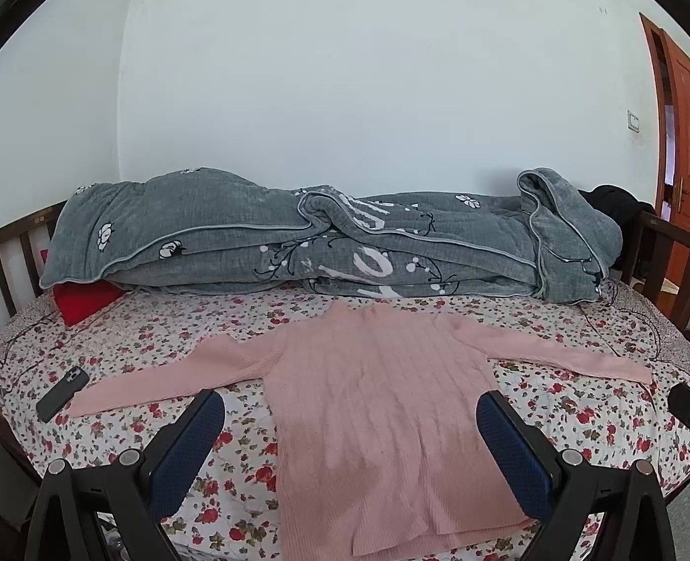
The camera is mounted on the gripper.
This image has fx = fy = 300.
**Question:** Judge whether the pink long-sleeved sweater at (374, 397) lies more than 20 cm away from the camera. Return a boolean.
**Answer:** true

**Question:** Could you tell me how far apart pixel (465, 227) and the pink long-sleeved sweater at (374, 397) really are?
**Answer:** 53.5 cm

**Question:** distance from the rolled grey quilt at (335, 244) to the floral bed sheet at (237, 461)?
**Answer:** 52.7 cm

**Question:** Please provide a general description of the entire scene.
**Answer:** The photo shows a bed covered with a white sheet bearing a red floral pattern, on which a pink long-sleeved sweater lies. A grey patterned quilt is bundled along the far side of the bed against a plain pale wall, with a red item at its left end and a dark phone-like object near the sweater's left sleeve. Two black gripper jaws appear in the foreground, and part of a wooden door is visible at the right.

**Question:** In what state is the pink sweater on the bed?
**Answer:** Spread out, sleeves extended

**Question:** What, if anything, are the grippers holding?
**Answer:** Nothing

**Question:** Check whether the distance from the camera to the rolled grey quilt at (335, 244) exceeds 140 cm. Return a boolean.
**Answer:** false

